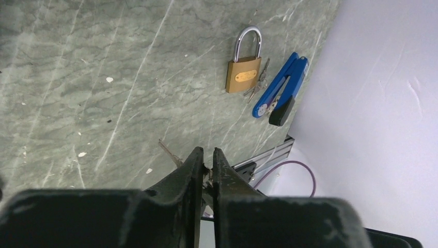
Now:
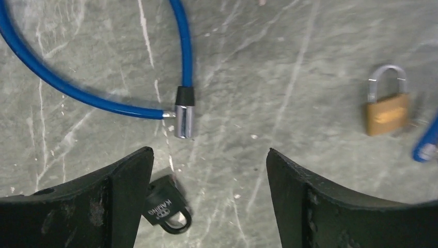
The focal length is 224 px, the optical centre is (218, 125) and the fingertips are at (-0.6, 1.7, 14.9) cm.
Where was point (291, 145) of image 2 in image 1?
[154, 95]
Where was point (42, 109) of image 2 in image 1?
out of view
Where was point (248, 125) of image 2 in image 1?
[101, 62]
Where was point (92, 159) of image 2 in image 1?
out of view
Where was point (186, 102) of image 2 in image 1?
out of view
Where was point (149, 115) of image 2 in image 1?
out of view
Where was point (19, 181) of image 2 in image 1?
out of view
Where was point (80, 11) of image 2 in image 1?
out of view
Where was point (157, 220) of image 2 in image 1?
out of view
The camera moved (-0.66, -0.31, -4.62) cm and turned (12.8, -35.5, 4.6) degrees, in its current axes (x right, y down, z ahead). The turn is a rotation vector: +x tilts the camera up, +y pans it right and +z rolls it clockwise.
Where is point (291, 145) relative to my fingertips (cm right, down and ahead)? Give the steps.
Same point in image 1: (154, 95)
Lens distortion: small
With the camera's turn undone = (154, 95) rotated by (-12.8, 35.5, -4.6) degrees = (298, 146)
Shift in x = 298 − 291 = 7 px, too small to triangulate
Estimated depth ≈ 32.6 cm
Right of the camera = (x − centre x) × depth / focal length = (291 − 218) × 32.6 / 224 = 10.6 cm
Down from the camera = (y − centre y) × depth / focal length = (145 − 125) × 32.6 / 224 = 2.9 cm
From the fingertips = (right, down, depth) − fingertips = (10.6, 2.9, 32.6) − (-0.6, 1.7, 14.9) = (11.2, 1.2, 17.7) cm
If I closed now, would that point be between the fingertips? no
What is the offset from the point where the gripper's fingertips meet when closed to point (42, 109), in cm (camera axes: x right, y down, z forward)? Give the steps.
Same point in image 1: out of view, so can't triangulate
Estimated depth ≈ 25.2 cm
Right of the camera ≈ -20.1 cm
Down from the camera ≈ -1.8 cm
From the fingertips = (right, down, depth) − fingertips = (-20.1, -1.8, 25.2) − (-0.6, 1.7, 14.9) = (-19.5, -3.5, 10.3) cm
If I closed now, would that point be between the fingertips? no
